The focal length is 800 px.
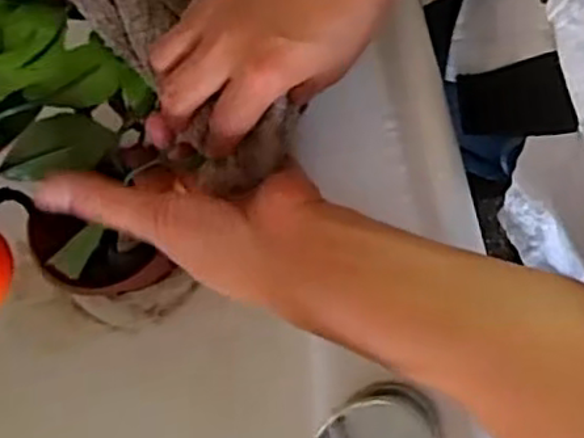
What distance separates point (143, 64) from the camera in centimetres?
43.6

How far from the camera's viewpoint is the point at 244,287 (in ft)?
1.166

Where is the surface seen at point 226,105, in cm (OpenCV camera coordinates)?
(-2.9, -5.4, 38.0)

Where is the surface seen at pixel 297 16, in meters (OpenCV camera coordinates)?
(0.003, -0.090, 0.350)

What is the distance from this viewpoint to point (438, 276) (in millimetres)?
330

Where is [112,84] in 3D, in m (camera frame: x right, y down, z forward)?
(-0.096, -0.076, 0.461)

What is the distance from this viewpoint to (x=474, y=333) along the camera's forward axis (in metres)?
0.306

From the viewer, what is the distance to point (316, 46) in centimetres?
35.7

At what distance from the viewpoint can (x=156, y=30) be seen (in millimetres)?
432

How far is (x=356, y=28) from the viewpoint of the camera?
0.359 meters

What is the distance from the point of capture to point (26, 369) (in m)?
0.588

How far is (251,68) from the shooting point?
1.167 ft
